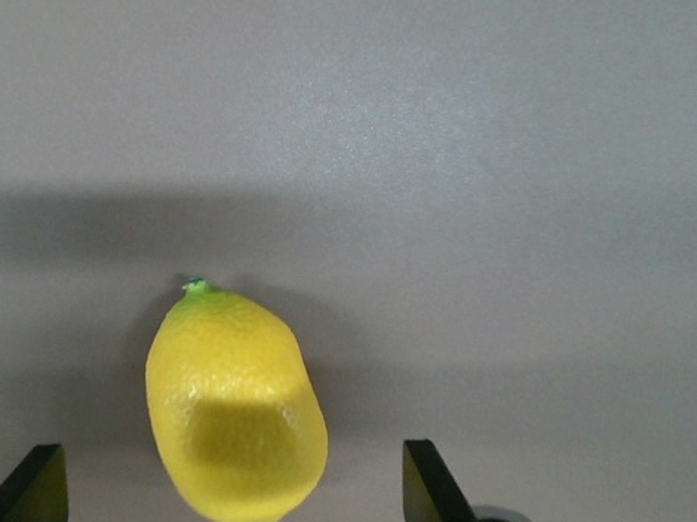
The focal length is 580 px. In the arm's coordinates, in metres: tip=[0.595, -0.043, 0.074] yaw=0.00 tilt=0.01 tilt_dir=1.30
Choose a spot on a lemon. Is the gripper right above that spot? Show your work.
Lemon: pixel (238, 427)
Spot straight below the gripper: (238, 423)
Gap right in the picture ≈ 0.000 m
Gap up in the picture ≈ -0.001 m
Picture right, in the arm's axes = (cos(yaw), sin(yaw)) = (cos(0.00), sin(0.00)) = (1.000, 0.000)
Picture up, in the arm's axes = (-sin(yaw), cos(yaw)) = (0.000, 1.000)
Move = gap right × picture right + gap up × picture up = 0.000 × (1.000, 0.000) + (-0.001) × (0.000, 1.000) = (0.000, -0.001) m
Target = tip + move = (0.595, -0.043) + (0.000, -0.001) = (0.595, -0.044) m
Distance to move = √(0.000² + (-0.001)²) = 0.001 m
Lined up (within 0.02 m)? 0.001 < 0.02, so yes
